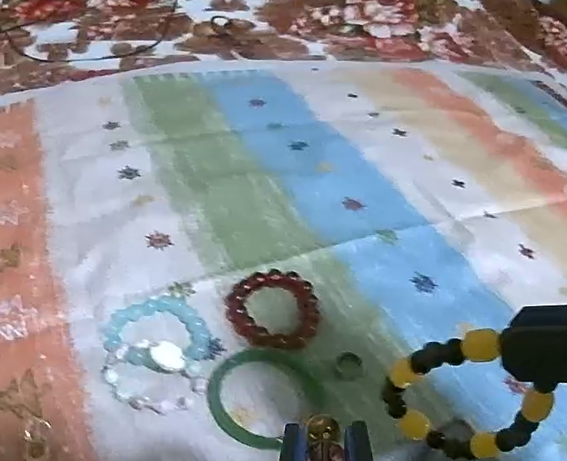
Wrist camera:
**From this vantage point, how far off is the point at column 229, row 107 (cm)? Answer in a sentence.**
The camera is 61.9 centimeters from the point at column 229, row 107.

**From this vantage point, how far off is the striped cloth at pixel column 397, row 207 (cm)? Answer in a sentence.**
The camera is 48.8 centimeters from the striped cloth at pixel column 397, row 207.

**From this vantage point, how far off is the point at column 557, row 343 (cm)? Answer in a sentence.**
The camera is 13.2 centimeters from the point at column 557, row 343.

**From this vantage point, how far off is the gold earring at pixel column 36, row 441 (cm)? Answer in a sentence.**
The camera is 25.0 centimeters from the gold earring at pixel column 36, row 441.

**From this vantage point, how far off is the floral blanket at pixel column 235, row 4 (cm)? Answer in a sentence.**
The camera is 92.2 centimeters from the floral blanket at pixel column 235, row 4.

